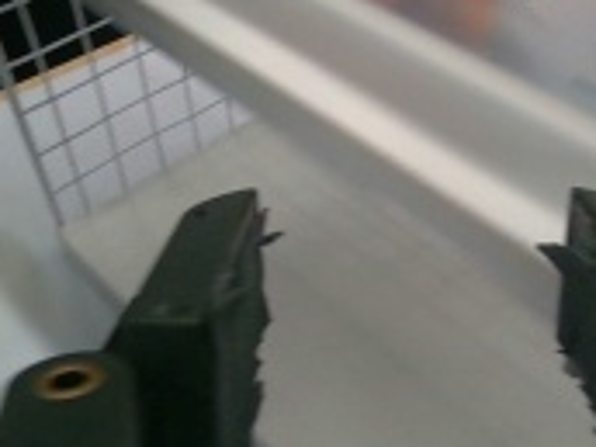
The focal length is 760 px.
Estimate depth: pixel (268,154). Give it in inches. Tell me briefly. It's roughly 17.3 inches from the lens.
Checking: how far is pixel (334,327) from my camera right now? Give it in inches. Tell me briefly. Somewhere near 13.9 inches.
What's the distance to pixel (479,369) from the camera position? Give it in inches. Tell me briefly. About 13.0 inches.
